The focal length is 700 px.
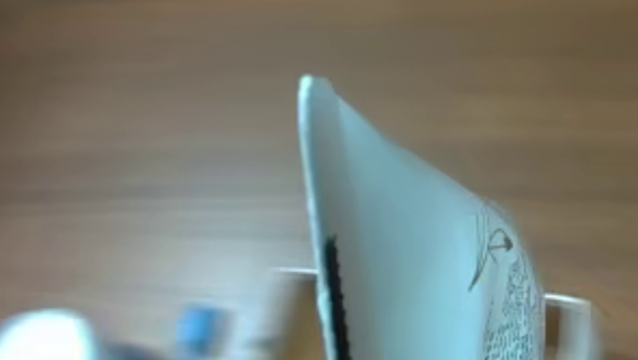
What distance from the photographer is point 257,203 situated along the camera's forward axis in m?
0.61

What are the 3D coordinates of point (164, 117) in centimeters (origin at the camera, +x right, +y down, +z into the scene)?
(-14.4, -6.1, 70.9)

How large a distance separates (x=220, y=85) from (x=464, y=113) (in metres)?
0.25

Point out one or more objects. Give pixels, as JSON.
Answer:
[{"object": "white tube", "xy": [412, 285]}]

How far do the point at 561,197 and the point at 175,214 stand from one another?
33.5cm

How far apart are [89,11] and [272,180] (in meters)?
0.36

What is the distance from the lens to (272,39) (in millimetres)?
701

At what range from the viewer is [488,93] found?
1.866 feet

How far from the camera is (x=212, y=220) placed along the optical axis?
2.048 ft

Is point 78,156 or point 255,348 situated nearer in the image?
point 255,348

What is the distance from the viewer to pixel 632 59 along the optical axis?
1.727ft

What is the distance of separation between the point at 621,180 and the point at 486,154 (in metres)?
0.11

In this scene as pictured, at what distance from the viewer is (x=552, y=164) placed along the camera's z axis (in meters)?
0.51

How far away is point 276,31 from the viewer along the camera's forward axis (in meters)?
0.70

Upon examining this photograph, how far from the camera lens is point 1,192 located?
0.75 meters

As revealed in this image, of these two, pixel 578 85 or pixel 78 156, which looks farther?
pixel 78 156

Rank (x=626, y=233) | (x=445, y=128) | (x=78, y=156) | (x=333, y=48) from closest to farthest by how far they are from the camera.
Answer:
(x=626, y=233)
(x=445, y=128)
(x=333, y=48)
(x=78, y=156)

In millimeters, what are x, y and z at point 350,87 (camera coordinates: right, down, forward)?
(30, -84, 633)
